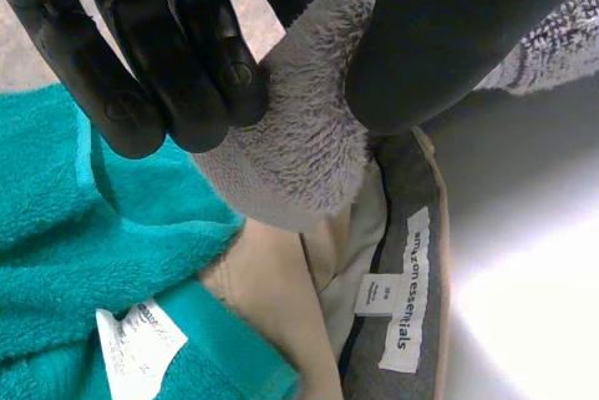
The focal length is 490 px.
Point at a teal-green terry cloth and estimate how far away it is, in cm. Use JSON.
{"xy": [3, 227], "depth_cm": 22.5}
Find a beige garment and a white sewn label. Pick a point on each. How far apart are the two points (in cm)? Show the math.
Beige garment: at (259, 278), depth ≈ 21.0 cm
White sewn label: at (141, 343), depth ≈ 21.4 cm
Gap across the image ≈ 6.0 cm
Depth gap = 21.4 - 21.0 = 0.4 cm
Distance = sqrt(gap across the image^2 + depth gap^2) = sqrt(6.0^2 + 0.4^2) = 6.0 cm
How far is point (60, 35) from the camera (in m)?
0.114
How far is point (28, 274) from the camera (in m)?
0.210
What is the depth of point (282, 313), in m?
0.198
